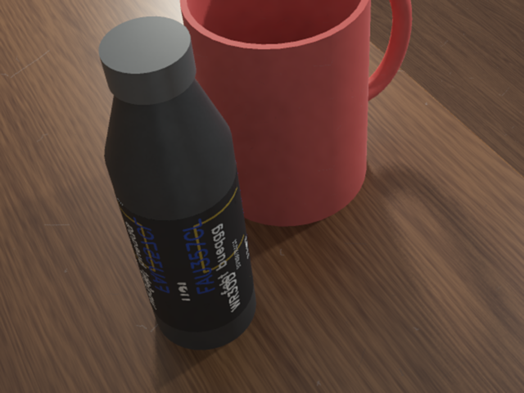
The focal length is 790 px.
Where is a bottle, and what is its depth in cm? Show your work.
Pixel: (177, 185)
Opposite edges: (117, 201), (236, 164)
Size in pixels = √((236 − 117)² + (201 − 164)²) = 125 px
True size ≈ 4.6 cm
Depth = focal length × true size ÷ size in pixels = 790 × 4.6 ÷ 125 = 29.1 cm
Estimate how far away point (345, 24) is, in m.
0.322
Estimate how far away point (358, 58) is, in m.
0.342
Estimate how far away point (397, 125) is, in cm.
43.9
